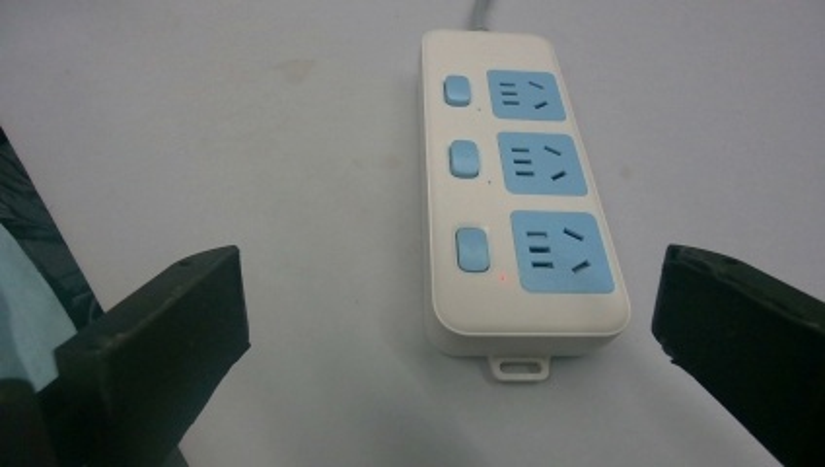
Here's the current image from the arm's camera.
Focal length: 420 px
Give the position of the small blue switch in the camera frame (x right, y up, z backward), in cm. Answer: (2.2, -0.6, -15.3)
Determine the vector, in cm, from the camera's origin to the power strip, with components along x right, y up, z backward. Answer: (4.5, 2.0, -17.1)
